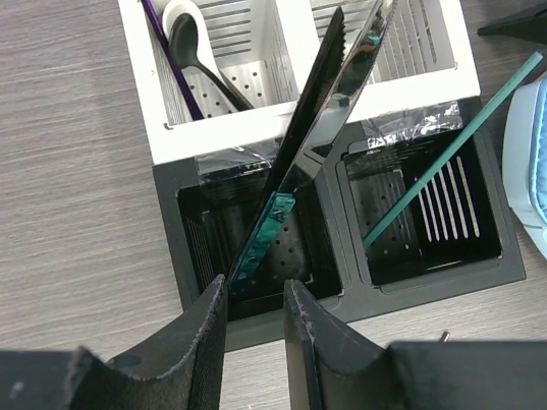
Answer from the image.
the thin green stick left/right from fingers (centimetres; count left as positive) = -13.3
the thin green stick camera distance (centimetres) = 18.9
